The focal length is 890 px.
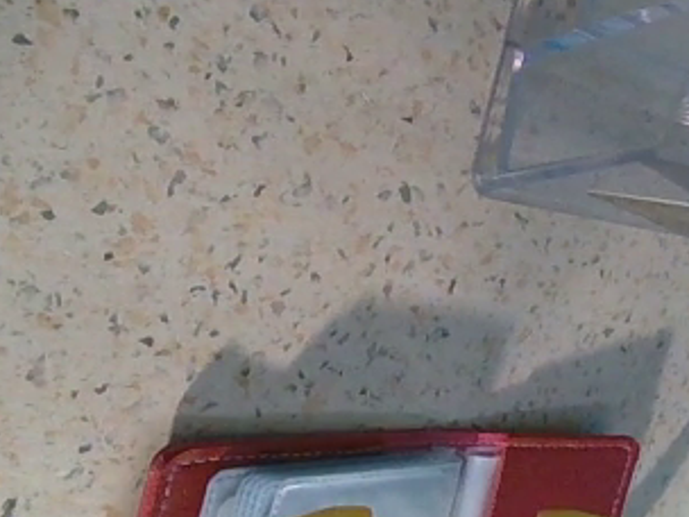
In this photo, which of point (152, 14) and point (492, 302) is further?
point (492, 302)

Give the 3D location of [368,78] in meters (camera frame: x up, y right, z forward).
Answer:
(0.037, 0.005, 0.179)

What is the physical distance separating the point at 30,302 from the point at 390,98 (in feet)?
0.263

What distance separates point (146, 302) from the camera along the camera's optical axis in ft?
0.532

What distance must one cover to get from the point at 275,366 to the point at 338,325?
17 millimetres

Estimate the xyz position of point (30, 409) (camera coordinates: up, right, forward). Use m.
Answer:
(-0.025, -0.052, 0.155)

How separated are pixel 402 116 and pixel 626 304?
0.111 metres

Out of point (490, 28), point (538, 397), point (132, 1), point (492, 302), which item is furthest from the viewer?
point (538, 397)

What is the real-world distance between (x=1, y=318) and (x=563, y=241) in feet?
0.465

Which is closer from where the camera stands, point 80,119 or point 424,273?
point 80,119

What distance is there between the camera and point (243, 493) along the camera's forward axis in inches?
6.88

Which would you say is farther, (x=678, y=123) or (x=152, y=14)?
(x=678, y=123)

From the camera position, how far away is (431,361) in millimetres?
213

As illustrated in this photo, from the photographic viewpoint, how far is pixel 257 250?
0.174m

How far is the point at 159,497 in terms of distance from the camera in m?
0.167

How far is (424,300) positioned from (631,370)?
9.9 cm

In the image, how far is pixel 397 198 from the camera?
0.192 m

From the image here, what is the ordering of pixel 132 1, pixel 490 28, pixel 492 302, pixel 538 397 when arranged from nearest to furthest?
pixel 132 1 < pixel 490 28 < pixel 492 302 < pixel 538 397

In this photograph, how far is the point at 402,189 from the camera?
19.2 centimetres

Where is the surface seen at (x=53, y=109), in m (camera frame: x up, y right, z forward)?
(0.023, -0.045, 0.143)

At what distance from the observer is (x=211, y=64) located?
6.21 inches

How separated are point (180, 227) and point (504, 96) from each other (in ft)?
0.278

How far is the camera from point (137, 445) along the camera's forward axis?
16.9 centimetres
